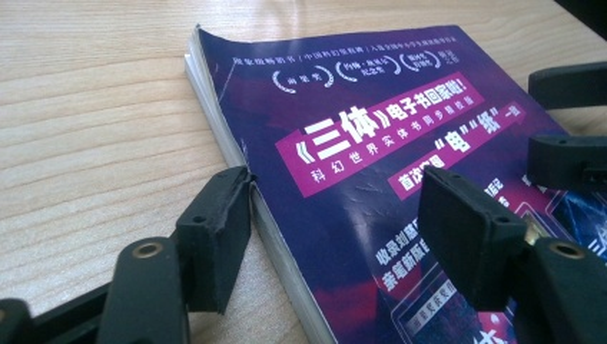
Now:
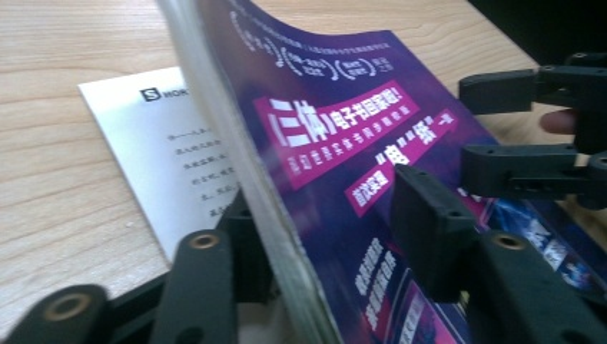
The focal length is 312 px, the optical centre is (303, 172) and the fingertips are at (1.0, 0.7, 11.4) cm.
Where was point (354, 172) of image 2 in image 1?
[404, 159]
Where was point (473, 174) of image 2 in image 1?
[541, 163]
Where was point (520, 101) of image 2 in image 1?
[599, 95]
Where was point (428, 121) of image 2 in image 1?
[493, 112]
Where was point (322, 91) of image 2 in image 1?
[380, 87]
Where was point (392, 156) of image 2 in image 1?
[453, 142]
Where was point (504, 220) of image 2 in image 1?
[573, 213]
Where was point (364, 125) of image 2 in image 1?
[425, 113]
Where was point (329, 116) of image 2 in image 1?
[385, 111]
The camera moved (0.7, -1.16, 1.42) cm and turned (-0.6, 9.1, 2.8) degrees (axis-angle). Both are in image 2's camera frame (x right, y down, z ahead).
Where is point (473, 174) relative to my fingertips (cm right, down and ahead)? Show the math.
Match in image 1: (541, 163)
Lens distortion: small
Corrected for the turn = (541, 163) rotated by (0.6, -9.1, -2.8) degrees = (470, 151)
Parallax in y = 151 - 174 = -23 px
Pixels from centre = 151 - 172 = -21 px
Depth = (focal length * move down - pixels from centre * move ahead) / parallax = (312 * (-1.16) - (-21) * 1.42) / (-23) = (-361.92 - (-29.82)) / (-23) = -332.1 / (-23) = 14.4 cm
Right of the camera = (x - centre x) * depth / focal length = (473 - 303) * 14.4 / 312 = 7.8 cm
Down from the camera = (y - centre y) * depth / focal length = (174 - 172) * 14.4 / 312 = 0.1 cm
From the fingertips = (right, down, depth) - fingertips = (7.8, 0.1, 14.4) - (1.0, 0.7, 11.4) = (6.8, -0.6, 3.0) cm
Would closing now pinch that exact spot? no
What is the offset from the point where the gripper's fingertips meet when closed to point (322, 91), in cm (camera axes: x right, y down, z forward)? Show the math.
Match in image 1: (380, 87)
Lens distortion: small
Corrected for the turn = (380, 87) rotated by (0.6, -9.1, -2.8) degrees = (325, 83)
Parallax in y = 83 - 91 = -8 px, too small to triangulate
Depth by eye ~ 14.4 cm
Right of the camera = (x - centre x) * depth / focal length = (322 - 303) * 14.4 / 312 = 0.9 cm
Down from the camera = (y - centre y) * depth / focal length = (91 - 172) * 14.4 / 312 = -3.7 cm
From the fingertips = (right, down, depth) - fingertips = (0.9, -3.7, 14.4) - (1.0, 0.7, 11.4) = (-0.1, -4.4, 3.0) cm
Would closing now pinch that exact spot? no
